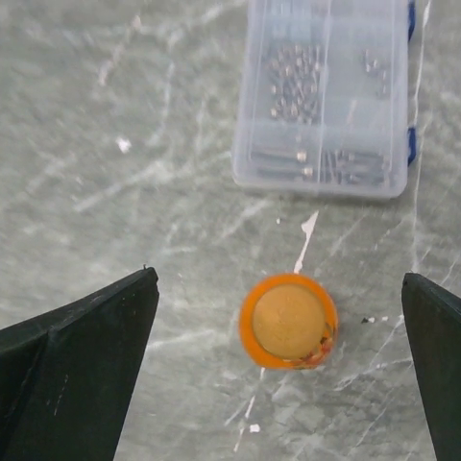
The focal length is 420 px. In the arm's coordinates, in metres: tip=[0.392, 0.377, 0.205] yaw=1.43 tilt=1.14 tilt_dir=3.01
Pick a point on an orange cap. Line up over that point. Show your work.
Orange cap: at (287, 326)
Going straight down, the gripper lands at: (286, 300)
Gap right in the picture ~ 0.001 m
Gap up in the picture ~ -0.013 m
Picture right, in the arm's axes = (cos(yaw), sin(yaw)) = (cos(1.43), sin(1.43)) = (0.140, 0.990)
Picture up, in the arm's axes = (-sin(yaw), cos(yaw)) = (-0.990, 0.140)
Move = gap right * picture right + gap up * picture up = 0.001 * (0.140, 0.990) + (-0.013) * (-0.990, 0.140) = (0.013, -0.001) m
Target = tip + move = (0.392, 0.377) + (0.013, -0.001) = (0.405, 0.376) m
Distance to move = sqrt(0.013**2 + (-0.001)**2) = 0.013 m
Lined up before moving (within 0.02 m)? 0.013 < 0.02, so yes
